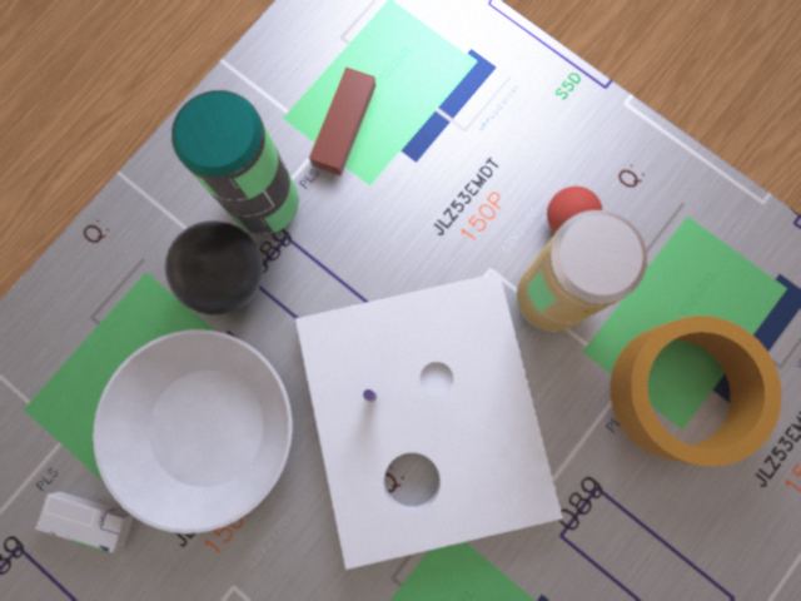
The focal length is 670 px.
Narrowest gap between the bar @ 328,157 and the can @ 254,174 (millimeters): 19 mm
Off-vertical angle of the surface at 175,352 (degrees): 39 degrees
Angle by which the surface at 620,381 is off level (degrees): 90 degrees
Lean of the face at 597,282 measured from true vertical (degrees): 90 degrees
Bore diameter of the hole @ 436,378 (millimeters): 24 mm
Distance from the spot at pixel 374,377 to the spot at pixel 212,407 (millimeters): 123 mm
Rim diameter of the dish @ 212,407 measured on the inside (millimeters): 131 mm
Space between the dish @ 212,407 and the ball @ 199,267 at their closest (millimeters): 11 mm
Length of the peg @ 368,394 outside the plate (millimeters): 37 mm
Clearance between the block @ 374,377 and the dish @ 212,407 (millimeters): 17 mm
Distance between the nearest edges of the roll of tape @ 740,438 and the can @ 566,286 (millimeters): 38 mm
